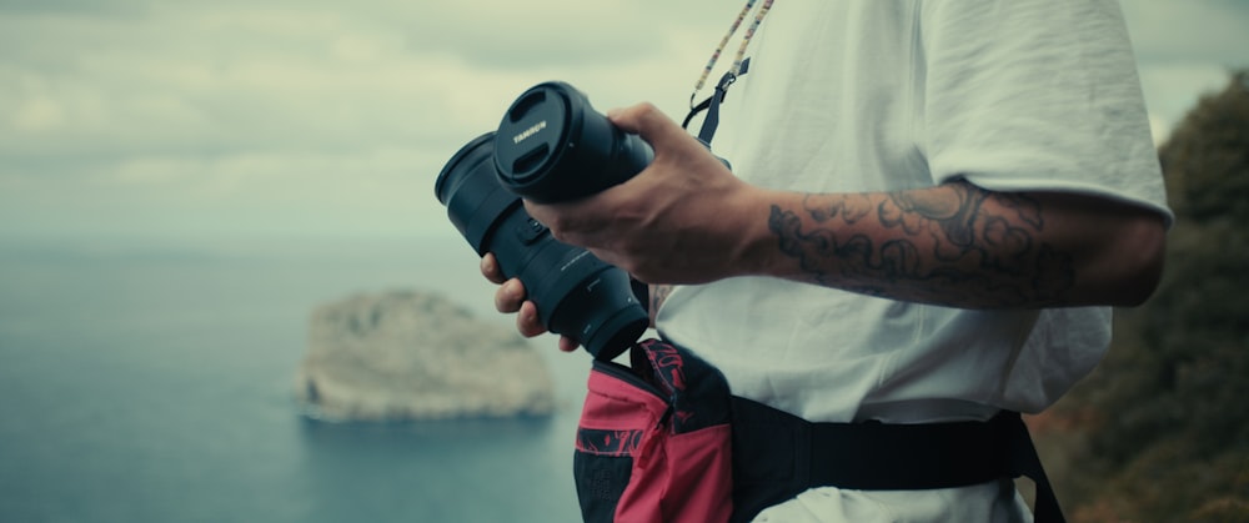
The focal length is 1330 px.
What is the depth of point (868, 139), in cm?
78.7
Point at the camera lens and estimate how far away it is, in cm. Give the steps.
Location: (540, 256)
Edges: (447, 164), (630, 343)
Size in pixels = √((630 - 447)² + (343 - 164)²) = 256 px
Actual size ≈ 17.5 cm
Depth = focal length × actual size / size in pixels = 1330 × 17.5 / 256 = 90.9 cm
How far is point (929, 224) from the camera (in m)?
0.708
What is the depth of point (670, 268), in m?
0.732
